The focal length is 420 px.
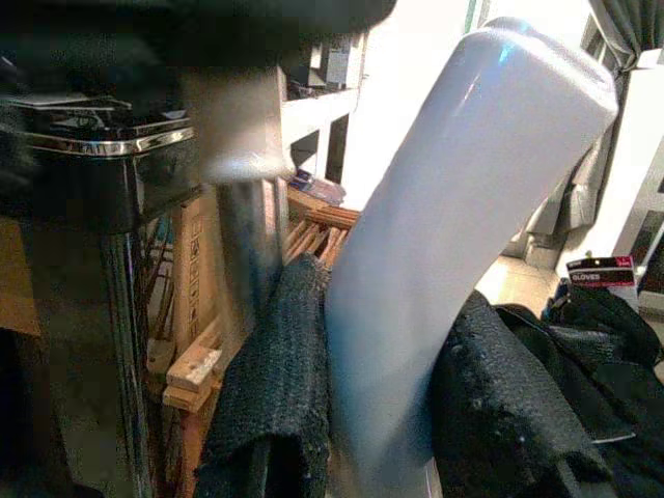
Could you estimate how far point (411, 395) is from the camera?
0.070 m

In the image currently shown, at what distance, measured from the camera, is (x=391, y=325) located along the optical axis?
6.6 cm

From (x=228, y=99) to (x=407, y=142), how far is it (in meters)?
0.034

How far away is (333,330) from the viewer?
0.232 feet

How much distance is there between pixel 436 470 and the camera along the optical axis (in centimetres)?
7.5

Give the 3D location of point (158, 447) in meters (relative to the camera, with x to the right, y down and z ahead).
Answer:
(-0.179, 0.213, 0.434)

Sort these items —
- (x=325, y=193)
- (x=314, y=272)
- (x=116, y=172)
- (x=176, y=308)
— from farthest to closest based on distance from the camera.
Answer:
(x=325, y=193), (x=176, y=308), (x=116, y=172), (x=314, y=272)

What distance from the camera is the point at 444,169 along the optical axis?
0.204ft

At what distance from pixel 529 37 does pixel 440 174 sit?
0.023m

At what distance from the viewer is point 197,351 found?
0.473 meters

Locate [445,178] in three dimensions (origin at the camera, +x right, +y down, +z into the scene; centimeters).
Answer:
(1.8, -1.0, 6.2)

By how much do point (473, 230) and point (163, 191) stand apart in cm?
34.1

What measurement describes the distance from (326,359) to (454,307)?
22 mm

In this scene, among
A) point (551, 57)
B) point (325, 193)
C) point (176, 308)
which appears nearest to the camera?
point (551, 57)

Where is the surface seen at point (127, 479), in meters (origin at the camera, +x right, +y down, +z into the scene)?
(-0.207, 0.241, 0.425)

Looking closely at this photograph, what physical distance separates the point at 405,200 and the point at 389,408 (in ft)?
0.114

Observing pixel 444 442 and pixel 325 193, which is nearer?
pixel 444 442

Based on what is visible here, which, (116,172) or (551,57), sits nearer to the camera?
(551,57)

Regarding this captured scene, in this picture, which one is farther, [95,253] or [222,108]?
[95,253]

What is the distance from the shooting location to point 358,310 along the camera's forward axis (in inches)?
2.67

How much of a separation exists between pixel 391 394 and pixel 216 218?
5.1cm

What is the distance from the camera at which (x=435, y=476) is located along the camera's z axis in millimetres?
76

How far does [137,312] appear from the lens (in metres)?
0.361
